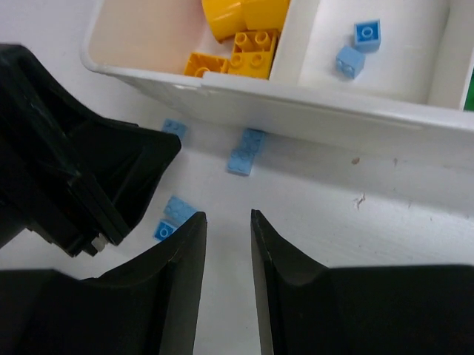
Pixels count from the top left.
**Question:** Is a left pan the correct fix for the blue lego at 367,38 being off-centre?
**Answer:** no

**Question:** If this photo were rotated 90 degrees clockwise, would the light-blue lego at 349,59 end up nearer the top or bottom?
**Answer:** bottom

**Question:** If the blue lego at 367,38 were shoved to the right across the picture, would it head toward the edge or the middle?
**Answer:** the edge

